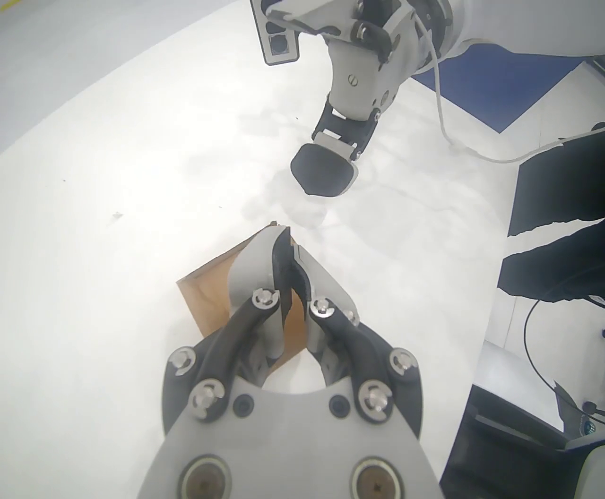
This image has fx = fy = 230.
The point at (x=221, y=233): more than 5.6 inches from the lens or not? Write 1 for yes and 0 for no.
1
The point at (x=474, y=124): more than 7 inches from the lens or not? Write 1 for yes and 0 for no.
1
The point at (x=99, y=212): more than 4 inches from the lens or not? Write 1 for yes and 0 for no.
1
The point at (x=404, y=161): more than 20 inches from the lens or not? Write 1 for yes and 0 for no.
0
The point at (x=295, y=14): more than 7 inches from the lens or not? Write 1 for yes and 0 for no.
0
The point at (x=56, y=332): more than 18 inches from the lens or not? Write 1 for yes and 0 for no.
0
